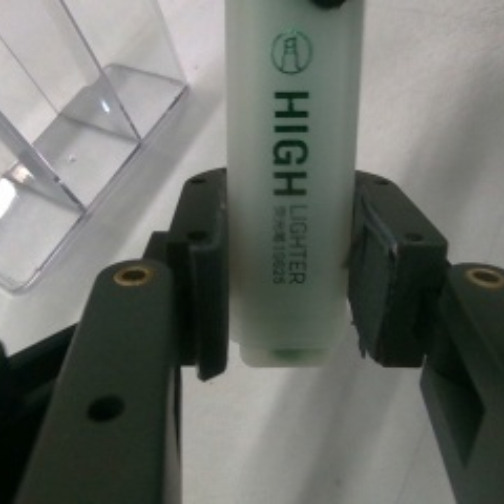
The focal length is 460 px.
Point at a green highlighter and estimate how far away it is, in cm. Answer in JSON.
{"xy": [292, 36], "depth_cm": 8.0}
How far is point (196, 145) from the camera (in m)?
0.201
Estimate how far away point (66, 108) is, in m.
0.169
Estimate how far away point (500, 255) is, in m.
0.150
